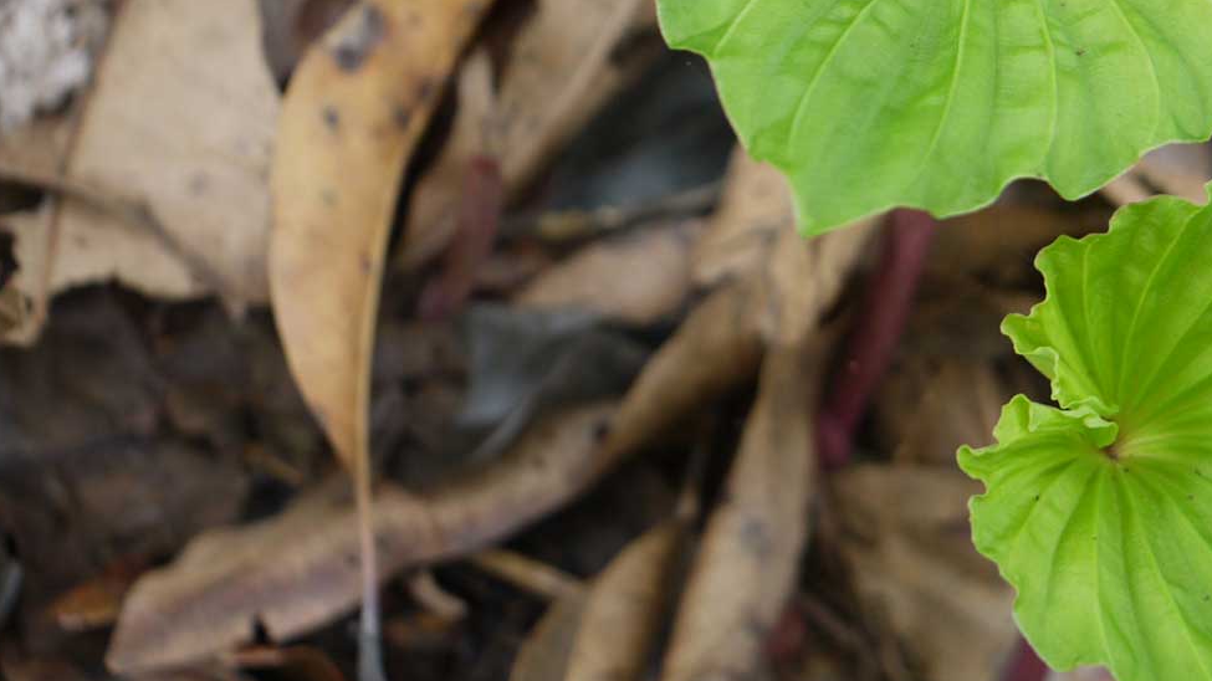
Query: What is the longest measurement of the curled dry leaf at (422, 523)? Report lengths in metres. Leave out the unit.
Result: 0.092
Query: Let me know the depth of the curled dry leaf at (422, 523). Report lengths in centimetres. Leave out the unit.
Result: 30.7
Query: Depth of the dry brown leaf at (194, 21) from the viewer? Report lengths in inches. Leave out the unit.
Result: 12.6
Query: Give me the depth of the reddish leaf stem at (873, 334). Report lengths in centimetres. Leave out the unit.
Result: 31.7
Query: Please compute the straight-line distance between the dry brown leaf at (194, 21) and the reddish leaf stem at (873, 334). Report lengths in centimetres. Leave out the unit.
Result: 10.0
